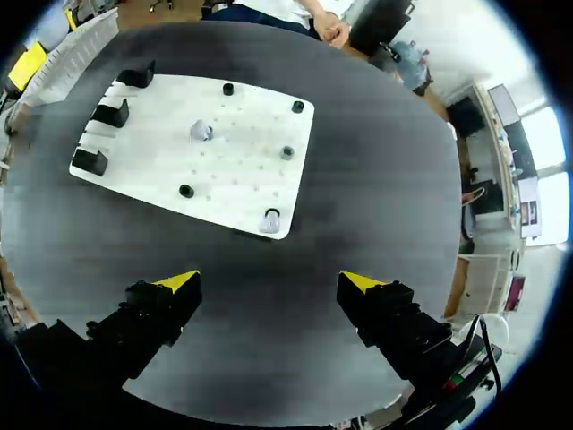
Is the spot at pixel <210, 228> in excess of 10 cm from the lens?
Yes
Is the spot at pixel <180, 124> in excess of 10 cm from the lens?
Yes
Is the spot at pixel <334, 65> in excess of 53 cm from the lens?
No
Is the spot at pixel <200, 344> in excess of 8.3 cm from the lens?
Yes
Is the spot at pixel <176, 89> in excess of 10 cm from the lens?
Yes
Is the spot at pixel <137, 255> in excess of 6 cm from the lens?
Yes
